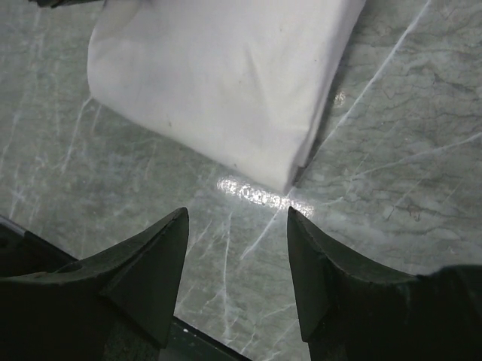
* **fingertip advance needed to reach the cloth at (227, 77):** 14 centimeters
